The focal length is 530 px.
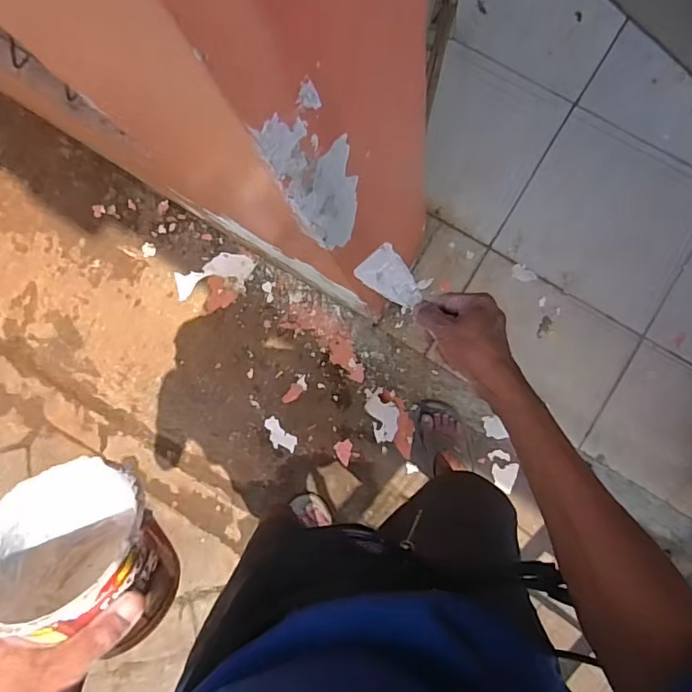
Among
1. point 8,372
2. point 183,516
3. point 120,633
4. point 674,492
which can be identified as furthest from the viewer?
point 8,372

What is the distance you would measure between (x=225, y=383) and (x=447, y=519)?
728 millimetres

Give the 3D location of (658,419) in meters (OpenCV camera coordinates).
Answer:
(0.718, 0.168, 1.143)

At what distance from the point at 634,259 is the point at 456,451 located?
613 mm

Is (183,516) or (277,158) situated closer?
(277,158)

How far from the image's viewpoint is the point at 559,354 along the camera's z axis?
1.176m

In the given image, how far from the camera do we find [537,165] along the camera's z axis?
1.223 m

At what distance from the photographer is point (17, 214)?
149.8 cm

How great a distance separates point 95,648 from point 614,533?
1.067 ft

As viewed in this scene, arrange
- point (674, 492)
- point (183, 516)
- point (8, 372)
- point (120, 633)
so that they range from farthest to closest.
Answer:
point (8, 372) → point (183, 516) → point (674, 492) → point (120, 633)

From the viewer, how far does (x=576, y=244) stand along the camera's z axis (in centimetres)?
118.5

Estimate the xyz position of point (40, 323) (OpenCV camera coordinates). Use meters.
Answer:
(-0.778, -0.060, 1.448)

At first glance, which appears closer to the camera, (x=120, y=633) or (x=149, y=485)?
(x=120, y=633)

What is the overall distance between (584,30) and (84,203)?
1.361 metres

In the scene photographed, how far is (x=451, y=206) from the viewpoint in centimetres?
123.4

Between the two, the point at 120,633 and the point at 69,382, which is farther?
the point at 69,382

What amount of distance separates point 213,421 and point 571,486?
1101mm

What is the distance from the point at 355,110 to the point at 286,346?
0.923 meters

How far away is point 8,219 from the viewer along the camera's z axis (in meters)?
1.500

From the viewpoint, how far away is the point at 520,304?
3.927ft

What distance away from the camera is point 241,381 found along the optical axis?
1.345 m

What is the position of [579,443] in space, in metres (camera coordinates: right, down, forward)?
(0.535, 0.221, 1.156)

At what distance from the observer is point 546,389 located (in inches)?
46.28
